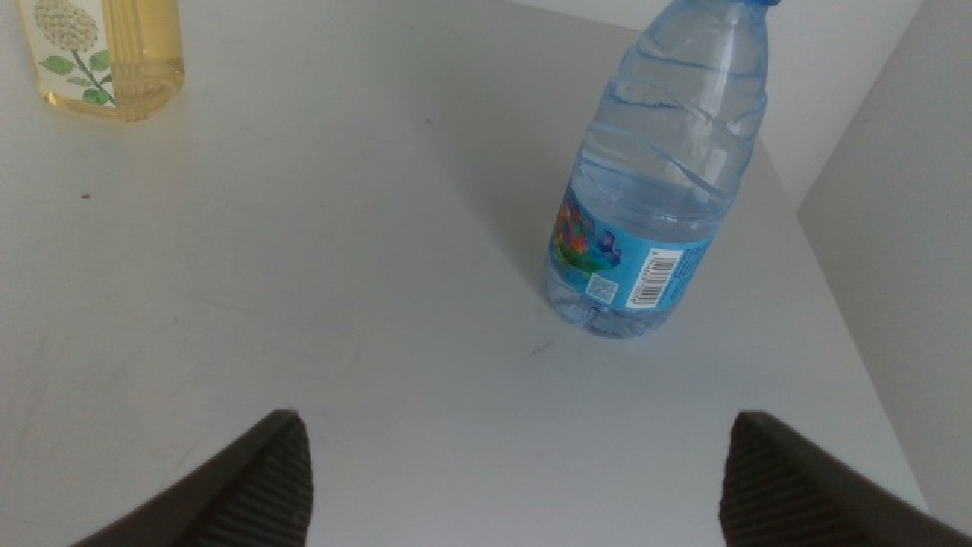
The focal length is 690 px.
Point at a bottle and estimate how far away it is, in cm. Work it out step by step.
Pixel: (670, 137)
Opposite edges: (588, 127), (736, 187)
Size in pixels = √((736 − 588)² + (187 − 127)²) = 160 px
Physical size ≈ 6.1 cm
Depth = focal length × physical size ÷ size in pixels = 690 × 6.1 ÷ 160 = 26.3 cm
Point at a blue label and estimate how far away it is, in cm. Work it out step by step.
Pixel: (629, 271)
Opposite edges: (553, 234), (688, 283)
Size in pixels = √((688 − 553)² + (283 − 234)²) = 144 px
Physical size ≈ 6.0 cm
Depth = focal length × physical size ÷ size in pixels = 690 × 6.0 ÷ 144 = 28.8 cm
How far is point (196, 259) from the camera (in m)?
0.29
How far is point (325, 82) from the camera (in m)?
0.42
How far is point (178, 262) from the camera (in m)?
0.29
